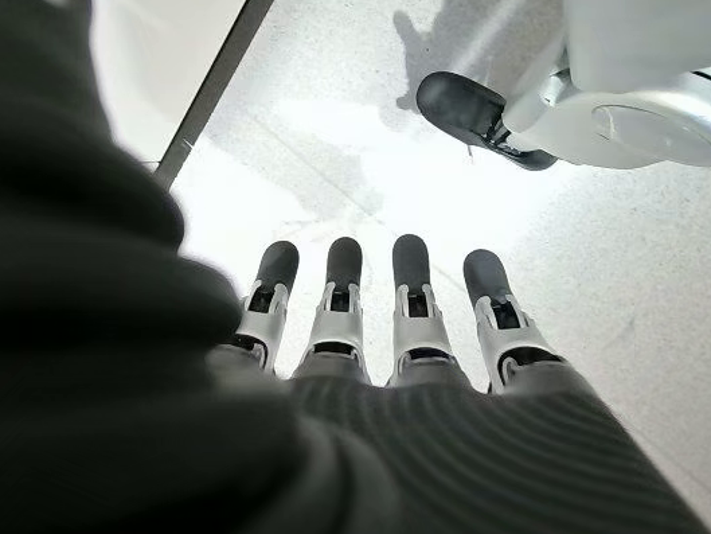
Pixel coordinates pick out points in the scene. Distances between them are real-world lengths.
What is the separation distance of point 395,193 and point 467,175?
9.7 cm

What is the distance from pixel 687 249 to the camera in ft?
1.666

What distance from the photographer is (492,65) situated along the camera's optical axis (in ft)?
1.616

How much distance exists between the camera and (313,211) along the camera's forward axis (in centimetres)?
58.6

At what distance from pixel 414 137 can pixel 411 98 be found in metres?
0.049

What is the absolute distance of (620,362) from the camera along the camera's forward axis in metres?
0.563

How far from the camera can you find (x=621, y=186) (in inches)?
19.82

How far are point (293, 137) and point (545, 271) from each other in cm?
39.4

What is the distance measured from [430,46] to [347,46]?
0.107m

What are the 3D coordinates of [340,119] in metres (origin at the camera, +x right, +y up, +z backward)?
(-0.020, 0.204, -0.541)

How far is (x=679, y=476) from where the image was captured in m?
0.591

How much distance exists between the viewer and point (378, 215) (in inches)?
22.54

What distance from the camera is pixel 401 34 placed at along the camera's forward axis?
0.499m

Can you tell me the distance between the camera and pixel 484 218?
0.547 metres

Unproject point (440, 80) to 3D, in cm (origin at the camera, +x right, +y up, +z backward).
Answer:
(10.4, 23.1, -48.9)

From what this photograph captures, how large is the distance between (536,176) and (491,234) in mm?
93

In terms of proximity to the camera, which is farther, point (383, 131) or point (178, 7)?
point (383, 131)

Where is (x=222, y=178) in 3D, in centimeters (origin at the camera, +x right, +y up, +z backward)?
(-20.1, 13.5, -59.2)

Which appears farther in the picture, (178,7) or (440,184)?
(440,184)

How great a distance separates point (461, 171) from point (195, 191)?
0.397 metres

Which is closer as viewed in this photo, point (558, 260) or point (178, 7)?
point (178, 7)
